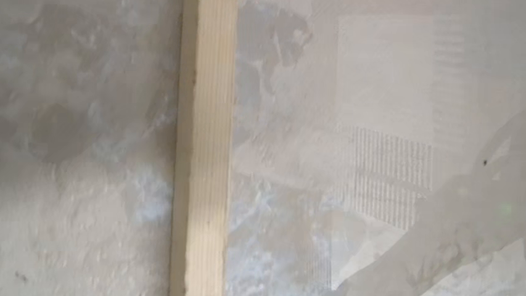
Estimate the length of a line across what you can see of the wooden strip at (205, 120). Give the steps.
Actual size ~ 1.9 cm
Edge pixels: (178, 119), (232, 122)
Apparent size = sqrt((232 - 178)**2 + (122 - 119)**2) = 54 px
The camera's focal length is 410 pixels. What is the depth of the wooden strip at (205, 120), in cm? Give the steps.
Depth = focal length * actual size / apparent size = 410 * 1.9 / 54 = 14.4 cm
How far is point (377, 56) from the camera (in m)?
0.185
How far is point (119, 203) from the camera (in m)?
0.148
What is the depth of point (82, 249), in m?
0.144
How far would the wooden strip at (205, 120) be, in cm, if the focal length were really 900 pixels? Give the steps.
Depth = focal length * actual size / apparent size = 900 * 1.9 / 54 = 31.7 cm
